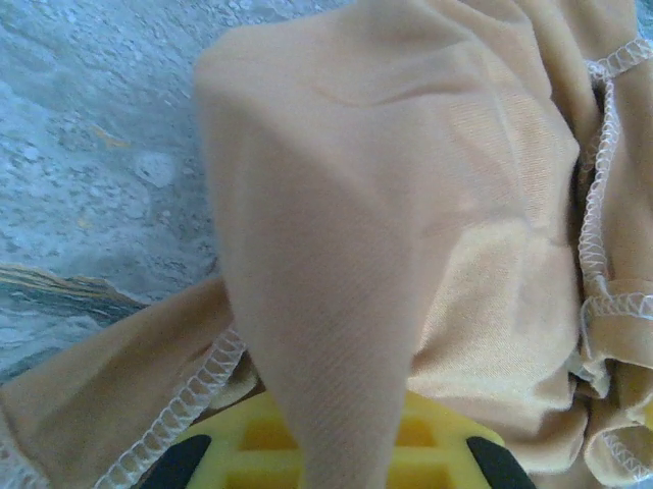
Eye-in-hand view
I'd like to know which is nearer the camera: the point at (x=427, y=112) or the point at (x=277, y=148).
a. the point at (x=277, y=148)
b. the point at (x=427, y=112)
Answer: a
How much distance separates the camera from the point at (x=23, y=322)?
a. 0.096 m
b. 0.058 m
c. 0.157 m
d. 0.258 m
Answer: a
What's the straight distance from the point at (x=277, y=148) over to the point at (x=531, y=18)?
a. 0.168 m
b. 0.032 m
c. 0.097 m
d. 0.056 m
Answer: a
